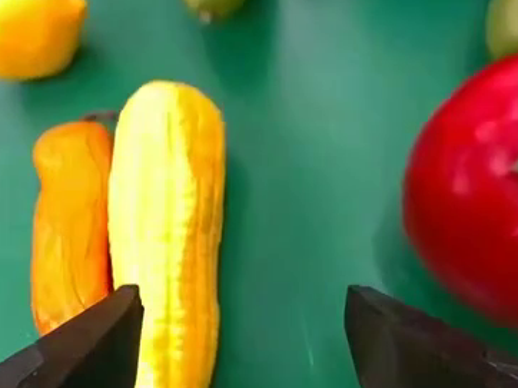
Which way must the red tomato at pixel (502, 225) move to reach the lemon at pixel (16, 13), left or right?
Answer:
left
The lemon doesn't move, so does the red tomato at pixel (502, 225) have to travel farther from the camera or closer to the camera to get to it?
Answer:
farther
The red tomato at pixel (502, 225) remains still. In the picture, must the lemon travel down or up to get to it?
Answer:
down
